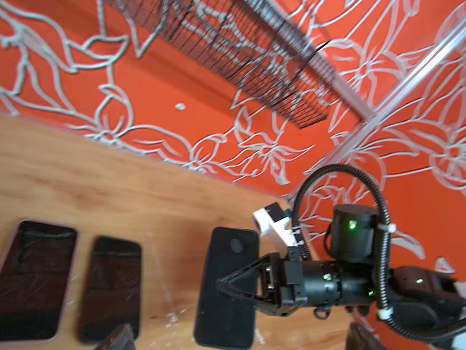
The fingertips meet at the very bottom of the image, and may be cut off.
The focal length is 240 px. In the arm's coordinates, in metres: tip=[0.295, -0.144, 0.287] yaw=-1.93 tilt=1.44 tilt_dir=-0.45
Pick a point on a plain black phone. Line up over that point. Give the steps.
Plain black phone: at (113, 286)
Where the gripper would land: below the picture
Gap right in the picture ≈ -0.029 m
Gap up in the picture ≈ 0.168 m
Picture right, in the arm's axes = (cos(yaw), sin(yaw)) = (cos(-1.93), sin(-1.93)) = (-0.352, -0.936)
Picture up, in the arm's axes = (-sin(yaw), cos(yaw)) = (0.936, -0.352)
Move = gap right × picture right + gap up × picture up = -0.029 × (-0.352, -0.936) + 0.168 × (0.936, -0.352) = (0.167, -0.032) m
Goal = tip + move = (0.295, -0.144) + (0.167, -0.032) = (0.462, -0.176) m
Distance to move = √(0.167² + (-0.032)²) = 0.170 m
Lined up before moving (within 0.02 m)? 0.170 ≥ 0.02, so no
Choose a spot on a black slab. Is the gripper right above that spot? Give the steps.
Black slab: at (223, 327)
Where the gripper would land: below the picture
Gap right in the picture ≈ 0.101 m
Gap up in the picture ≈ 0.109 m
Picture right, in the arm's axes = (cos(yaw), sin(yaw)) = (cos(-1.93), sin(-1.93)) = (-0.352, -0.936)
Picture up, in the arm's axes = (-sin(yaw), cos(yaw)) = (0.936, -0.352)
Move = gap right × picture right + gap up × picture up = 0.101 × (-0.352, -0.936) + 0.109 × (0.936, -0.352) = (0.066, -0.133) m
Goal = tip + move = (0.295, -0.144) + (0.066, -0.133) = (0.361, -0.277) m
Distance to move = √(0.066² + (-0.133)²) = 0.148 m
Lined up (within 0.02 m)? 0.148 ≥ 0.02, so no
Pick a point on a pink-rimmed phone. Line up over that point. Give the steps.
Pink-rimmed phone: at (29, 282)
Where the gripper would land: below the picture
Gap right in the picture ≈ -0.117 m
Gap up in the picture ≈ 0.137 m
Picture right, in the arm's axes = (cos(yaw), sin(yaw)) = (cos(-1.93), sin(-1.93)) = (-0.352, -0.936)
Picture up, in the arm's axes = (-sin(yaw), cos(yaw)) = (0.936, -0.352)
Move = gap right × picture right + gap up × picture up = -0.117 × (-0.352, -0.936) + 0.137 × (0.936, -0.352) = (0.169, 0.061) m
Goal = tip + move = (0.295, -0.144) + (0.169, 0.061) = (0.464, -0.083) m
Distance to move = √(0.169² + 0.061²) = 0.180 m
Lined up before moving (within 0.02 m)? 0.180 ≥ 0.02, so no
